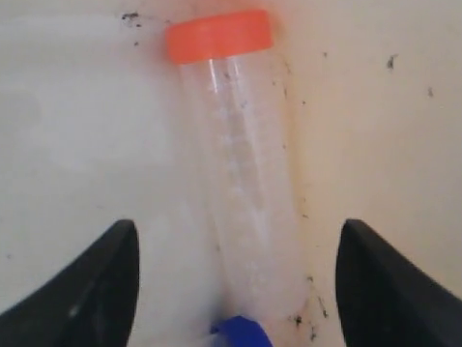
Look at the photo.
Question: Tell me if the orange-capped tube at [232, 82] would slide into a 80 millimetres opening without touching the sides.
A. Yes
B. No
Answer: A

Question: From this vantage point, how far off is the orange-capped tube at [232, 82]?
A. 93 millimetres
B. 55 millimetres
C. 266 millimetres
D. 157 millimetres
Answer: D

